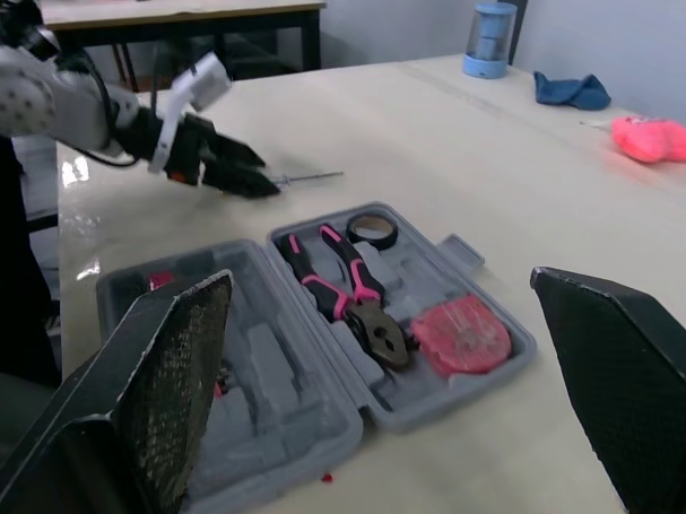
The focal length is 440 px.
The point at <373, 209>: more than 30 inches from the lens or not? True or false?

False.

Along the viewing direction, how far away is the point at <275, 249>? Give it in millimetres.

Close to 352 millimetres.

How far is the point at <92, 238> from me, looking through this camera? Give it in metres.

Estimated at 0.396 metres.

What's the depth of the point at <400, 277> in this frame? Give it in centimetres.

Around 33.7 centimetres.

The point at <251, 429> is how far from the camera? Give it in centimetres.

24.5 centimetres, roughly.

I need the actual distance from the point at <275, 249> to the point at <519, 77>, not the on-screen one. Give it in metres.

It comes to 0.680 metres.

